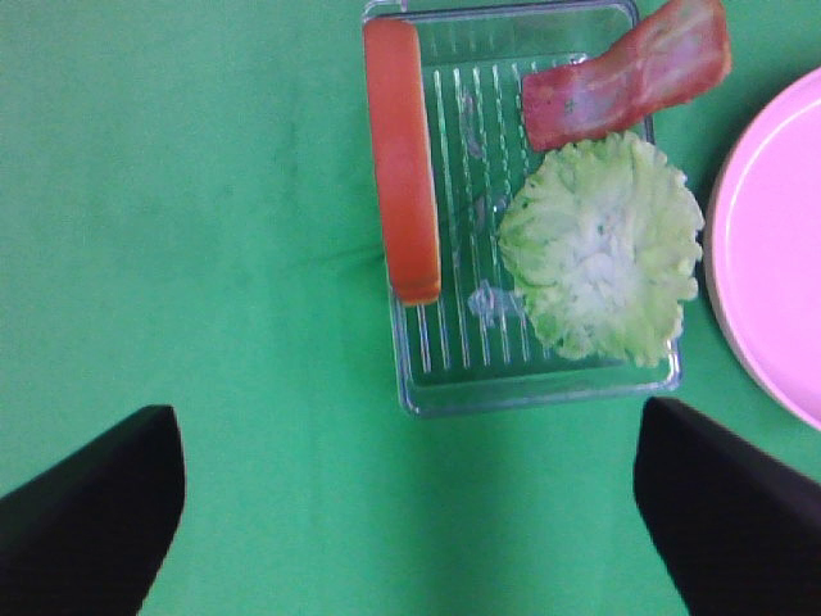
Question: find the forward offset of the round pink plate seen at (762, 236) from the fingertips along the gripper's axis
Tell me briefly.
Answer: 22.5 cm forward.

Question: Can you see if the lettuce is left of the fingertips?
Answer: no

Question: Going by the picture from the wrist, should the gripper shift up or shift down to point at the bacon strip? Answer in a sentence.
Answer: It has to go up to point at the bacon strip.

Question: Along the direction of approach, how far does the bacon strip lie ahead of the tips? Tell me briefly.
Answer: 19.5 cm or so.

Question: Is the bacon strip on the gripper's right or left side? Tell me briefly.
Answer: Right, that's it.

